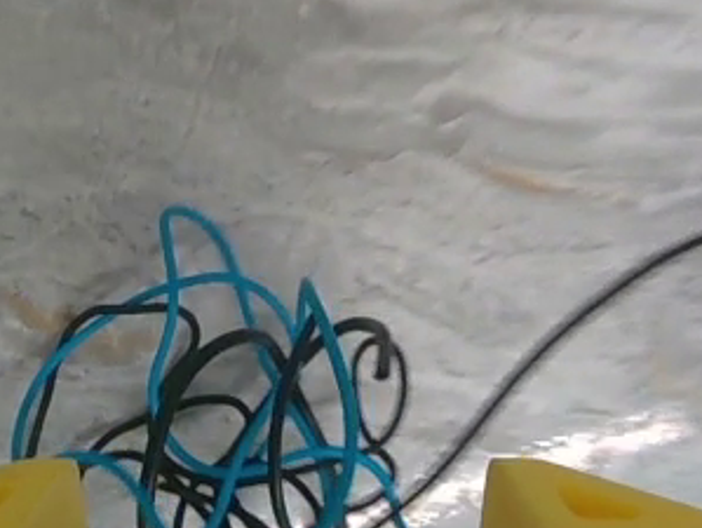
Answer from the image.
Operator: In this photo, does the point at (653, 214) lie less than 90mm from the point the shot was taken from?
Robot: no
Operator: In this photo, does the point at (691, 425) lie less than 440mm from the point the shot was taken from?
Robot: yes
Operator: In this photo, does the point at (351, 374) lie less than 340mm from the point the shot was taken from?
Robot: yes
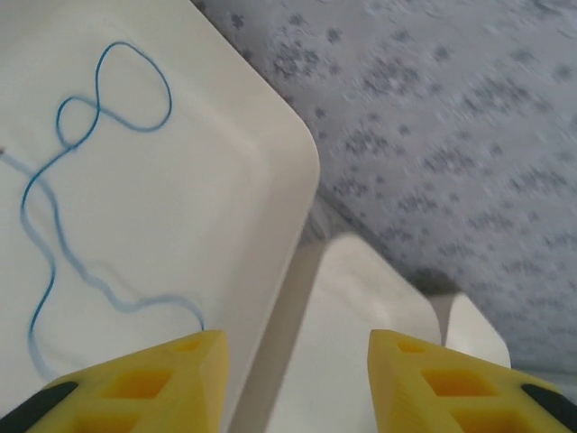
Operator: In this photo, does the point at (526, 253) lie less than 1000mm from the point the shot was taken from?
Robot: yes
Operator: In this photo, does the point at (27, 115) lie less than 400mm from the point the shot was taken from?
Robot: yes
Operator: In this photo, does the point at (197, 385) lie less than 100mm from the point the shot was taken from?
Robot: yes
